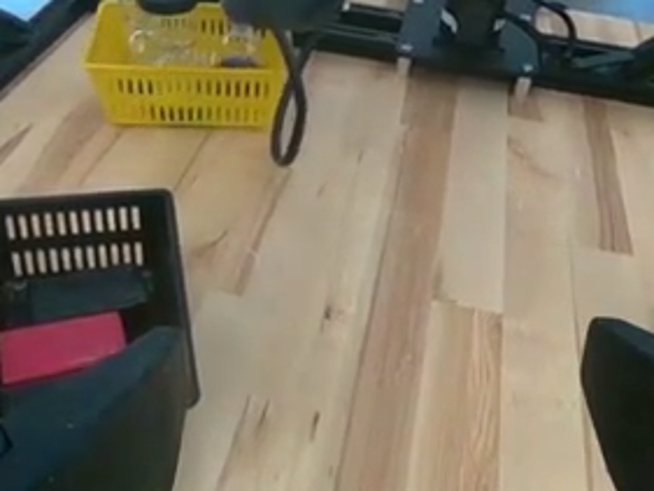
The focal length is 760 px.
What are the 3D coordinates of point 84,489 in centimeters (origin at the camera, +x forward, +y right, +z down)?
(7.1, -2.3, 2.3)

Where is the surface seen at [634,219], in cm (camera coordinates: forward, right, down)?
(53.9, 22.0, -1.8)

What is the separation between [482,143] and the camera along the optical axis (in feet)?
1.957

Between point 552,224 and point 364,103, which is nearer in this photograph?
point 552,224

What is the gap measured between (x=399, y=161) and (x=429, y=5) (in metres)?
0.224

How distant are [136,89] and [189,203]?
108mm

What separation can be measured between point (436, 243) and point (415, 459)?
0.167m

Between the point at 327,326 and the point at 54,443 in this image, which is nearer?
the point at 54,443

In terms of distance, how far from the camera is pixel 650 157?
601 millimetres

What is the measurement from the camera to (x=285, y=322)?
438mm

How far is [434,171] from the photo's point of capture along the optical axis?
22.19 inches

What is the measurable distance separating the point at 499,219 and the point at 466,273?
2.55 inches

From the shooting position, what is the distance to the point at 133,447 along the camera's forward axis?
83mm

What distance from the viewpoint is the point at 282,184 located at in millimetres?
537

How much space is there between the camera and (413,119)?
0.615 meters

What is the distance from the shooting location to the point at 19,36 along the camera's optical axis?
620 mm

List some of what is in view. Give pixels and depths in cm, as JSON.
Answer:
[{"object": "black tray", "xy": [54, 308], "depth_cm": 41.7}]

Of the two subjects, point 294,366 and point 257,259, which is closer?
point 294,366
